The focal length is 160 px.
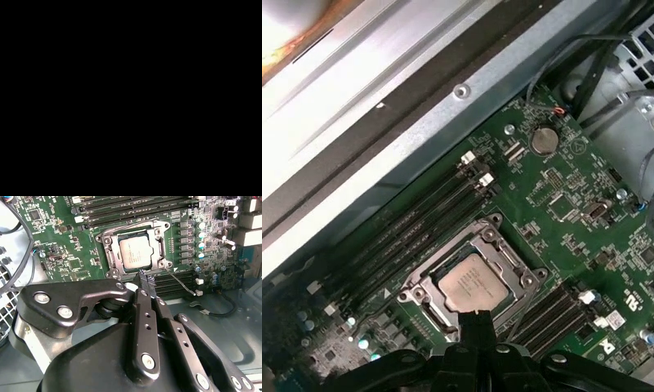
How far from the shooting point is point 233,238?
0.729 feet

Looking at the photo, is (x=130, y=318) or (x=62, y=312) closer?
(x=62, y=312)

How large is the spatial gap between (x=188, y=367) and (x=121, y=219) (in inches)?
7.64

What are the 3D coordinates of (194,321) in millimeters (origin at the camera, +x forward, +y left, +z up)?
(226, -89, -39)

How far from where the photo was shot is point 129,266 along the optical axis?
23.7 cm

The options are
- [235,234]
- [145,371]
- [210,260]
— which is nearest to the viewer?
[145,371]

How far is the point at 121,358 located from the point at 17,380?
0.203 metres

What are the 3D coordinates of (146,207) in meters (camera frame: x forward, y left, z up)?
(0.204, -0.020, 0.109)

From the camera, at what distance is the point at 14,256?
250 mm

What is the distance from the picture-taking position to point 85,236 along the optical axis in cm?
22.4

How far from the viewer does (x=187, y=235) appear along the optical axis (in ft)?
0.727

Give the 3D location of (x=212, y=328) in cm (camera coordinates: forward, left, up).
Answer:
(20.9, -10.6, -4.6)

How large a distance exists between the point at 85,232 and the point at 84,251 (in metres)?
0.026

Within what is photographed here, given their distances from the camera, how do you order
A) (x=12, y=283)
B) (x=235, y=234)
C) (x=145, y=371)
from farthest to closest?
(x=235, y=234)
(x=12, y=283)
(x=145, y=371)

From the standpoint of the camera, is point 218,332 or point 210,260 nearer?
point 218,332

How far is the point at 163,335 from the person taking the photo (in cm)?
9.5

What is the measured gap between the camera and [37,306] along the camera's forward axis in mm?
67

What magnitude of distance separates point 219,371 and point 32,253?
23.9 cm

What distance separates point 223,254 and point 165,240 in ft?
0.297

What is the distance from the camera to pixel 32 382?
0.625 feet

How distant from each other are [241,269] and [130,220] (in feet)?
0.564

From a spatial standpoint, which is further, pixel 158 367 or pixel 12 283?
pixel 12 283

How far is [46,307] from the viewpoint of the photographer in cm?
6.9
